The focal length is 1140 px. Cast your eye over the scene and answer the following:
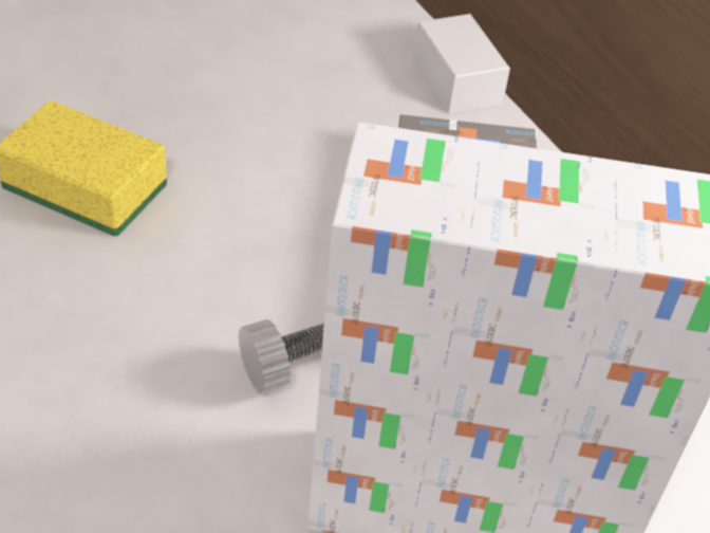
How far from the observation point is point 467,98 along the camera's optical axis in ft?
2.67

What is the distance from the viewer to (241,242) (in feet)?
2.35

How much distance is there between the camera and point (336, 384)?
0.49 m

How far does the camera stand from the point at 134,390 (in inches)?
24.81

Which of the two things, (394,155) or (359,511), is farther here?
(359,511)

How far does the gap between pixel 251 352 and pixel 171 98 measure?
0.26m

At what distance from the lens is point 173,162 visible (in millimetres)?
763

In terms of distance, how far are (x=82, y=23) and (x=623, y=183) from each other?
540 mm

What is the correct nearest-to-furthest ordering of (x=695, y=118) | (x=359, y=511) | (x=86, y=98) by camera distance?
1. (x=359, y=511)
2. (x=86, y=98)
3. (x=695, y=118)

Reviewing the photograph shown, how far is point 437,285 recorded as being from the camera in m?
0.44

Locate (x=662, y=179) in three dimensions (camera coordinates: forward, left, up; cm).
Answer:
(45.5, -12.2, 3.4)

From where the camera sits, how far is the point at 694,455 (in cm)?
62.8

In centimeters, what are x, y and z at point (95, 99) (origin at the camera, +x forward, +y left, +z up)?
(80.3, 18.3, 11.8)

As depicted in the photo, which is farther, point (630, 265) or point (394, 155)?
point (394, 155)

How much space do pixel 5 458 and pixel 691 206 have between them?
1.206ft

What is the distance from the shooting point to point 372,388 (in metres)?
0.49

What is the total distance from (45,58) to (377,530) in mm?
454

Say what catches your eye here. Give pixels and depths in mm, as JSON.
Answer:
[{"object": "bolt", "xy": [275, 352], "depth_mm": 613}, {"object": "box", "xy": [519, 335], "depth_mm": 451}, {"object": "sponge", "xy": [81, 167], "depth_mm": 702}]
